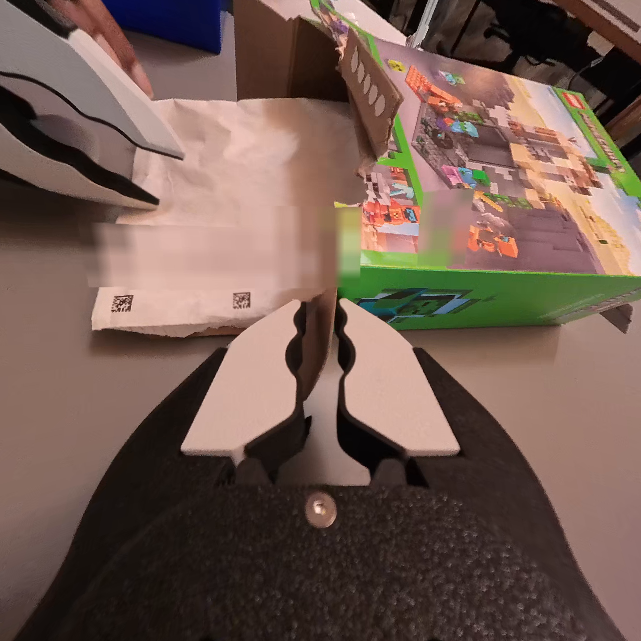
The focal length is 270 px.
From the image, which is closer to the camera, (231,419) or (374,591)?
(374,591)

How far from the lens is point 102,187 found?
154mm

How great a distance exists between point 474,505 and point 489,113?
0.241 metres

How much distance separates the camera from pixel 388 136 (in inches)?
4.78

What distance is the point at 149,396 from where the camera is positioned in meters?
0.157

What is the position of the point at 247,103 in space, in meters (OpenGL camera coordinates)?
(-0.052, 0.154, -0.191)

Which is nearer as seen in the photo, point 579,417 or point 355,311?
point 355,311

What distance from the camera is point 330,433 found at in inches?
6.88

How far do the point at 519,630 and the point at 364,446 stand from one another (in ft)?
0.124

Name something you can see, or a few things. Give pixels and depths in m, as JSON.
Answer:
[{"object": "green lego box", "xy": [485, 294], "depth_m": 0.160}, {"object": "grey table", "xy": [52, 381], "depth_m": 0.148}, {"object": "white paper bag", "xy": [225, 166], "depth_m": 0.186}, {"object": "blue bin", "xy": [180, 20], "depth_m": 0.255}]

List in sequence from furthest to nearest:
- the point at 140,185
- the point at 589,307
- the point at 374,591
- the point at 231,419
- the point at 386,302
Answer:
1. the point at 589,307
2. the point at 140,185
3. the point at 386,302
4. the point at 231,419
5. the point at 374,591

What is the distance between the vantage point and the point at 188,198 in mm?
184

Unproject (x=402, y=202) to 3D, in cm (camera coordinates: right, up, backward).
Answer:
(4.1, 5.9, -13.4)

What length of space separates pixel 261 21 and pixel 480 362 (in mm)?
293

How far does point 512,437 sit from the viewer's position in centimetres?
20.6

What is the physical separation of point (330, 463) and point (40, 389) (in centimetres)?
16.8

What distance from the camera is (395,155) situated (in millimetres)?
146

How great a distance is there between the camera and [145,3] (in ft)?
0.799
